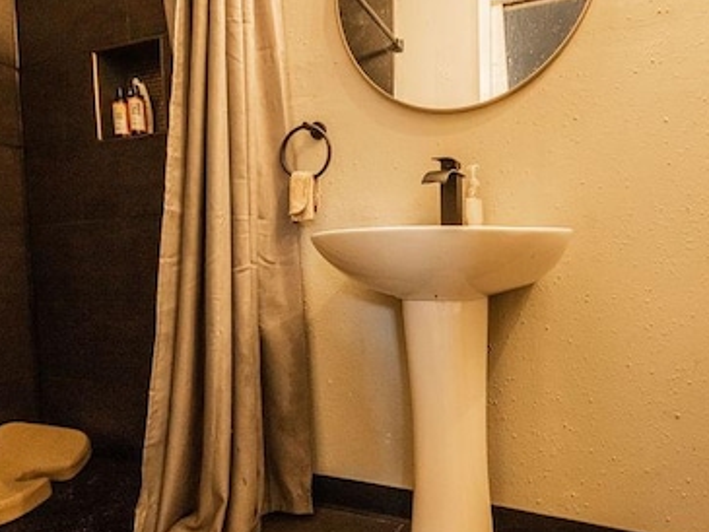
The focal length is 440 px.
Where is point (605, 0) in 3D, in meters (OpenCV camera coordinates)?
(0.56, -0.58, 0.91)

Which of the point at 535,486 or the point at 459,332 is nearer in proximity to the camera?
the point at 459,332

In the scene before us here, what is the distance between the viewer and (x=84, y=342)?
5.59 feet

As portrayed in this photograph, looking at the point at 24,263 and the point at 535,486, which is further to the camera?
the point at 24,263

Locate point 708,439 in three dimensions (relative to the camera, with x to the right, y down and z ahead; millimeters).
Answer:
(771, 377, 839)

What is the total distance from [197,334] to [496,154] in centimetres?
83

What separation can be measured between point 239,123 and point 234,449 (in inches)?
30.6

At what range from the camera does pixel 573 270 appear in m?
0.96

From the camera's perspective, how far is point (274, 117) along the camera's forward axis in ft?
4.08

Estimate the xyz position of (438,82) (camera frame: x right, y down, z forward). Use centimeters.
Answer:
(22, -46, 109)

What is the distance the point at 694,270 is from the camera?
84cm

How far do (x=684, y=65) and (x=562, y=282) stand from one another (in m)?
0.52

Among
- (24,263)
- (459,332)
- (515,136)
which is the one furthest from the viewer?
(24,263)

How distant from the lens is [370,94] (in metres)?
1.20

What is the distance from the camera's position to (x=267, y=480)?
4.14 feet

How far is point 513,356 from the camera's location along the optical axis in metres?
1.03

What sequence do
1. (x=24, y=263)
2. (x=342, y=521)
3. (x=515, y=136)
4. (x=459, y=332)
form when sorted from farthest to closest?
(x=24, y=263)
(x=342, y=521)
(x=515, y=136)
(x=459, y=332)

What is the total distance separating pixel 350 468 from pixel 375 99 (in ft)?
3.38

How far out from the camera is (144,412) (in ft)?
5.28

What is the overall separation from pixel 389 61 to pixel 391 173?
11.3 inches

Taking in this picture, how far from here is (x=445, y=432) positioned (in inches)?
34.9

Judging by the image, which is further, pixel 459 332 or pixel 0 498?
pixel 0 498

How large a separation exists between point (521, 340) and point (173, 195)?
0.89 meters
